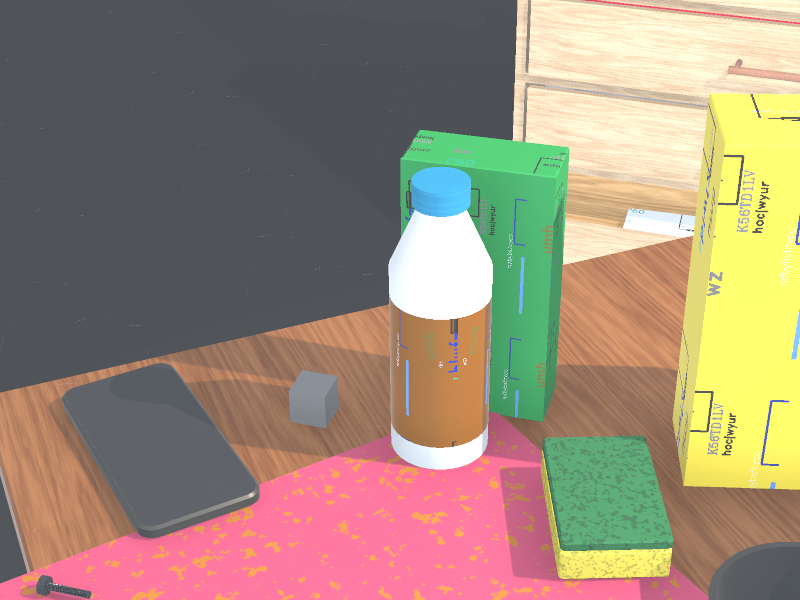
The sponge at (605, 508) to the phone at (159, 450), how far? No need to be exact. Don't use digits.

Twenty-five centimetres

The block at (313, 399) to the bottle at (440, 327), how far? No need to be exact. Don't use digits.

Eleven centimetres

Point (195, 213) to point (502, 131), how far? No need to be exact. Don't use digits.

Sixty-four centimetres

